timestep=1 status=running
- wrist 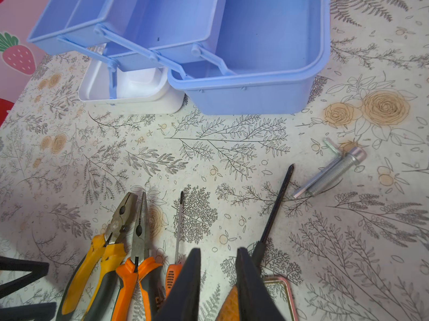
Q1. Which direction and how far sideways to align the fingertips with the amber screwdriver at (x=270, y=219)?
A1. right by 2.1 inches

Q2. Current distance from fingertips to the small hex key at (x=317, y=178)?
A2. around 5.4 inches

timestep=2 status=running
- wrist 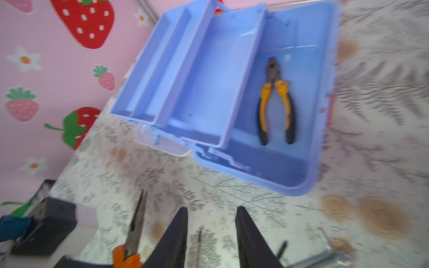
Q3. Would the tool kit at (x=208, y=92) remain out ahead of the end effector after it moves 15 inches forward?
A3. nope

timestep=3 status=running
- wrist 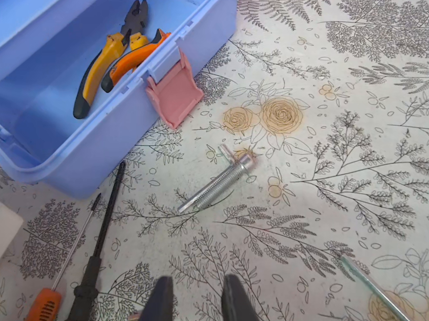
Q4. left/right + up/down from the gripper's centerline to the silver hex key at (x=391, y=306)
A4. right by 5.1 inches; down by 3.6 inches

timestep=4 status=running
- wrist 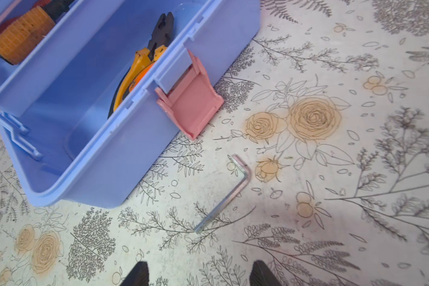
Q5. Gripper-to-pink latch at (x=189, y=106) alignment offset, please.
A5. left by 0.3 inches; up by 1.7 inches

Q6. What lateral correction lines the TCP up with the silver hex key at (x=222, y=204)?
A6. right by 0.8 inches

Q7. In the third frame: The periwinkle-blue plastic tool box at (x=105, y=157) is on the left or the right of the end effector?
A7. left

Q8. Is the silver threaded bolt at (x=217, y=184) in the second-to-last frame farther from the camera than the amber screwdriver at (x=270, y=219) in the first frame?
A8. yep

